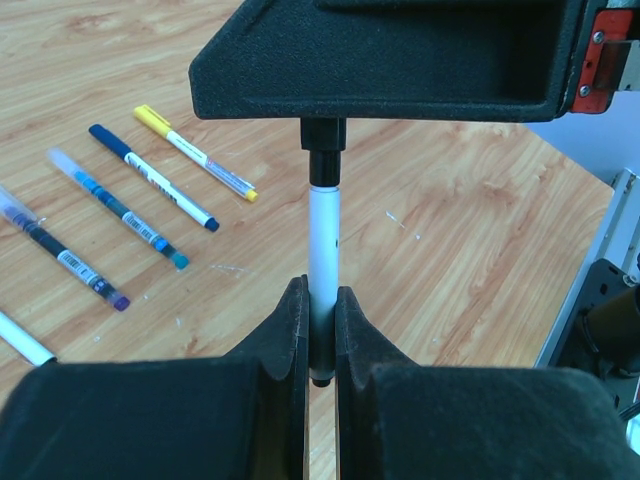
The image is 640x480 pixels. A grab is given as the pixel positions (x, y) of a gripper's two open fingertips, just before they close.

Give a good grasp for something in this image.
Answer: [[137, 189], [167, 170]]

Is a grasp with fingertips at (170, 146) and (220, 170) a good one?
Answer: No

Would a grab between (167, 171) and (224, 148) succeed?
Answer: Yes

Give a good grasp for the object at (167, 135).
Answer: [[180, 165], [206, 148]]

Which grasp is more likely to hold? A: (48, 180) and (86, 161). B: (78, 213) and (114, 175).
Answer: B

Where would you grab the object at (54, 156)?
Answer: [[99, 222], [133, 200]]

